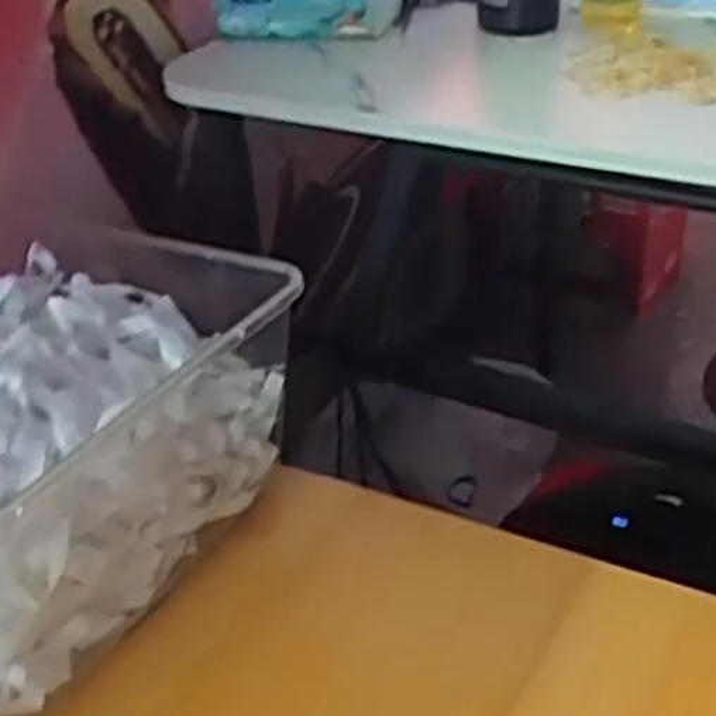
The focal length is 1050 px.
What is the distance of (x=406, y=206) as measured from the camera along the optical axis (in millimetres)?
1689

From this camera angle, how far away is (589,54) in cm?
79.8

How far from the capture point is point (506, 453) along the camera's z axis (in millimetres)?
1254

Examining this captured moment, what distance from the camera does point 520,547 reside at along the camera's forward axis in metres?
0.598

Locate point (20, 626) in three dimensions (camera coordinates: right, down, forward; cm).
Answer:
(-15.1, 12.0, 47.1)

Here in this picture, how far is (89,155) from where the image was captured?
81.7 centimetres

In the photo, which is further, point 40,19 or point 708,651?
point 40,19

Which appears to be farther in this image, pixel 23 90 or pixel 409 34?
pixel 409 34

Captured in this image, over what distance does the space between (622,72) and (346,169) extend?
0.878 meters

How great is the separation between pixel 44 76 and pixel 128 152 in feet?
0.366

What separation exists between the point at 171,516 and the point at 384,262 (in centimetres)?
130.9

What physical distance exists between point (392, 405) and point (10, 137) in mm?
580

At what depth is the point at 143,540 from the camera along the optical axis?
540 mm

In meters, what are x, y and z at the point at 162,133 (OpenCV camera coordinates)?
(-0.164, -0.189, 0.881)

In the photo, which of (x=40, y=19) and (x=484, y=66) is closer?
(x=40, y=19)

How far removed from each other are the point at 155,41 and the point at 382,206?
861mm

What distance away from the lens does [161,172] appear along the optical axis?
89.3 cm

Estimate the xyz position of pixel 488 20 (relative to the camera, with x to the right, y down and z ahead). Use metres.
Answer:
(0.106, -0.275, 0.856)

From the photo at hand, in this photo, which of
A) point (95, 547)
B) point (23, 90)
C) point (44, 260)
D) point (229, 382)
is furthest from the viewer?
point (23, 90)

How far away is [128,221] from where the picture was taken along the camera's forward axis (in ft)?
2.825

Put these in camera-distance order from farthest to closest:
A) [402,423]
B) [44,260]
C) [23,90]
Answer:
[402,423] > [23,90] > [44,260]

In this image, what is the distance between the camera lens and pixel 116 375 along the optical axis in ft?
1.911

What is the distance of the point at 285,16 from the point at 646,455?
1.457 ft
